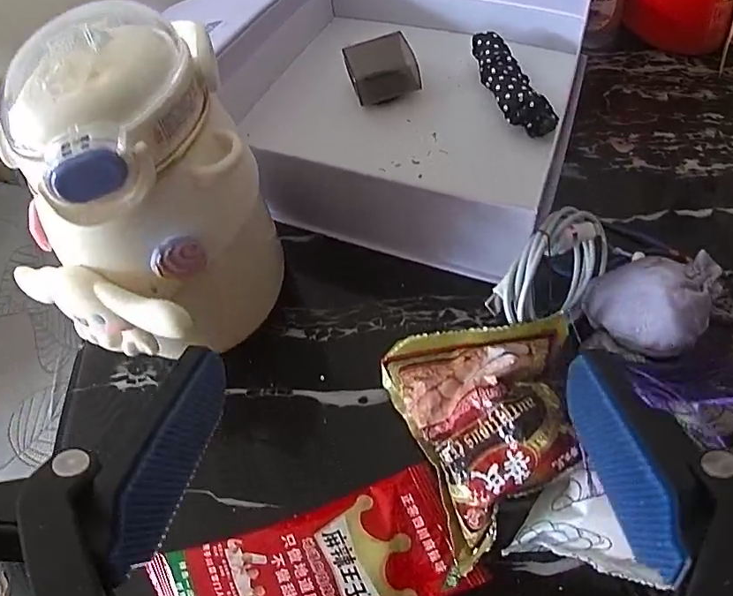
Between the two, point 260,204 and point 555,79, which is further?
point 555,79

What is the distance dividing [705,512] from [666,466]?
0.036ft

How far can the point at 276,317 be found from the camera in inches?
12.56

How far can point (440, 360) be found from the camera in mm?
265

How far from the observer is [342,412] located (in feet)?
0.930

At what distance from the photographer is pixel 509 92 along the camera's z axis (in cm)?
35.8

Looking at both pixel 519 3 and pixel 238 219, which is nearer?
pixel 238 219

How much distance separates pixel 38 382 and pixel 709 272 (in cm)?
78.0

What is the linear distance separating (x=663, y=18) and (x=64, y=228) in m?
0.483

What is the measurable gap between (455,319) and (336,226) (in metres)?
0.094

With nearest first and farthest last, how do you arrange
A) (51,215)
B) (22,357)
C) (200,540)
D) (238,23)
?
(51,215) < (200,540) < (238,23) < (22,357)

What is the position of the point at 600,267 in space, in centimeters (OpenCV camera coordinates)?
(13.1, -1.4, 28.5)

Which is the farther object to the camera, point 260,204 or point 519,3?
point 519,3

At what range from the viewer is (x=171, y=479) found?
0.295 ft

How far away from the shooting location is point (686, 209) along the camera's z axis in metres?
0.321

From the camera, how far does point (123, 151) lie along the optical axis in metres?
0.170

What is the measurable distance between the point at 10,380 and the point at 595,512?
0.773m

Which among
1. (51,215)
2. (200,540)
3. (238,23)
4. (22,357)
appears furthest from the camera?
(22,357)

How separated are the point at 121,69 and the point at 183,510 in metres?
0.215

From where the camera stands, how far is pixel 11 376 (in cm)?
67.2

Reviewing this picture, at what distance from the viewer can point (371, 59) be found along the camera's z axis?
1.242 ft

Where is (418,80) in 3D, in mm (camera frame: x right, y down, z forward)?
(38, -161, 381)

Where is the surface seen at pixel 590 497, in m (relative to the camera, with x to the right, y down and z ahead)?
(0.091, 0.087, 0.203)
